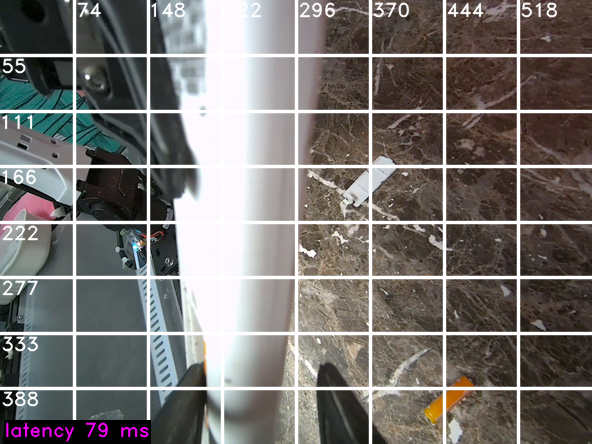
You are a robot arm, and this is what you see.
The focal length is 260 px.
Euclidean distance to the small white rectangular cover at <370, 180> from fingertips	10.4 inches.
